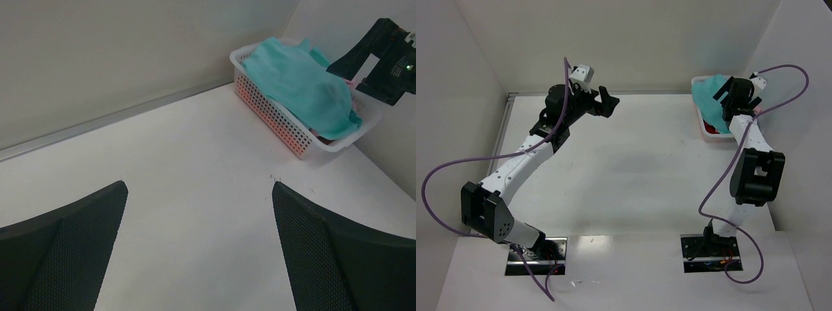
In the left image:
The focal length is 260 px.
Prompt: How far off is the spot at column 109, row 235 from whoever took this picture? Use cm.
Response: 12.5 centimetres.

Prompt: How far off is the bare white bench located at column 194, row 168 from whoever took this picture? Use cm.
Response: 54.3 centimetres.

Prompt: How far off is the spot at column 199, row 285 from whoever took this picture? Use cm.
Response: 41.7 centimetres.

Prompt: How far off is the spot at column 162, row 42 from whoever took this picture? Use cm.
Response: 52.0 centimetres.

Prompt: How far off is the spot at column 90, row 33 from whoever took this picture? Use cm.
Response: 41.4 centimetres.

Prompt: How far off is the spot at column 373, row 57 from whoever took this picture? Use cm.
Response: 60.4 centimetres.

